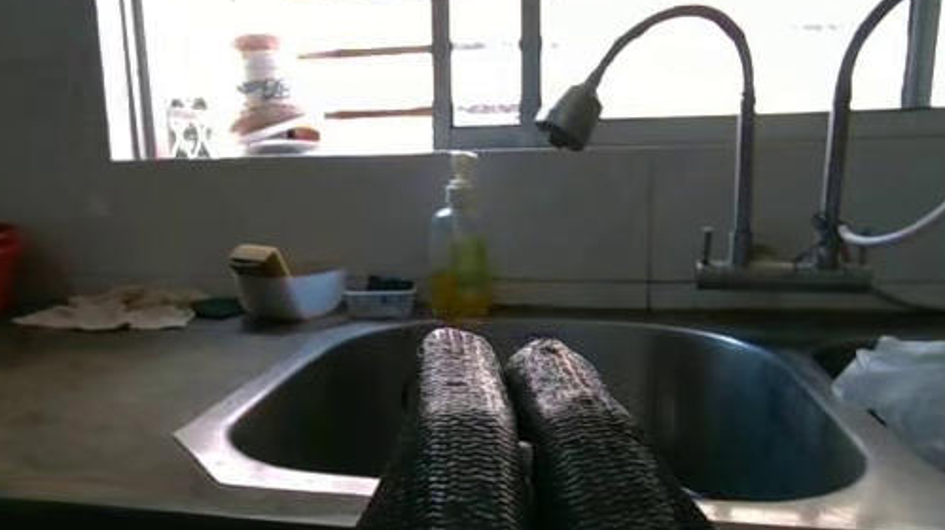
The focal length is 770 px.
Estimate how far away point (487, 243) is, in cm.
93.4
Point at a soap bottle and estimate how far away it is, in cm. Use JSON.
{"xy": [463, 294], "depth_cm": 88.2}
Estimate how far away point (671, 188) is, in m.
0.876
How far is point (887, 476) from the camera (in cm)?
45.2
